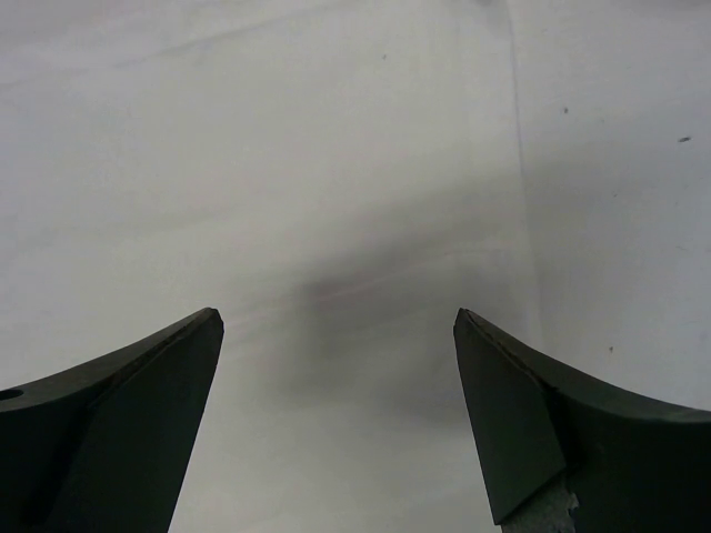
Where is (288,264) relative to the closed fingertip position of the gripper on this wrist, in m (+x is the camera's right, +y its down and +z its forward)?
(-0.026, -0.021, 0.060)

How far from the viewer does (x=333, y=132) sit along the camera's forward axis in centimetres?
19.2

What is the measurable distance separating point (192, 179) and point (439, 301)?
0.13 m

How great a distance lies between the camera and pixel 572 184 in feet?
0.62

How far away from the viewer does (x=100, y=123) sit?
19.9 cm

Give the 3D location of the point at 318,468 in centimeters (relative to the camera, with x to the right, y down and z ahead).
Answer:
(-2.1, 10.8, 23.9)

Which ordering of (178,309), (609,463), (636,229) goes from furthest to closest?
1. (178,309)
2. (636,229)
3. (609,463)

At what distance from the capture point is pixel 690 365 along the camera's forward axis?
20.7cm

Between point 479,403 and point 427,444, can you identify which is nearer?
point 479,403

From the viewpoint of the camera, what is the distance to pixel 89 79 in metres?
0.19

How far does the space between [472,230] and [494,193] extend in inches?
0.74

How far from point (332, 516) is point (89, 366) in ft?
0.66

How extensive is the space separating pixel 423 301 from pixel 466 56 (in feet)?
0.36

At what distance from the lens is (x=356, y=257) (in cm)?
20.6

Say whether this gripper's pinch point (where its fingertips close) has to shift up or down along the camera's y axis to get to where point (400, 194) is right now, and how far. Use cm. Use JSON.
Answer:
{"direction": "up", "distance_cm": 5.2}

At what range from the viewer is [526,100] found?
0.18m

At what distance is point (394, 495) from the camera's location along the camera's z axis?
0.789 ft

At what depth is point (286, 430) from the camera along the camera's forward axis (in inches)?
9.23

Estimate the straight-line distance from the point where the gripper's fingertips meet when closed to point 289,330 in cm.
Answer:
7.5

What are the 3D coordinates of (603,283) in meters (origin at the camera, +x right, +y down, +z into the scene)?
(0.115, 0.005, 0.200)

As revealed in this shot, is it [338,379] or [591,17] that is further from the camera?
[338,379]

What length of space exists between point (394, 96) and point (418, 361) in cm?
12.5

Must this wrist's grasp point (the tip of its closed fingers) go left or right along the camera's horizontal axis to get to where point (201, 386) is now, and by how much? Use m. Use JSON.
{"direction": "left", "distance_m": 0.041}

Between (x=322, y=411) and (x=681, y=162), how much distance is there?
20.3cm

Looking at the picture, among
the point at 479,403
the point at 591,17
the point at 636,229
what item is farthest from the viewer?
the point at 636,229

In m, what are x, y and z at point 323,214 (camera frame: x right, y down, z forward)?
(-0.015, -0.027, 0.202)
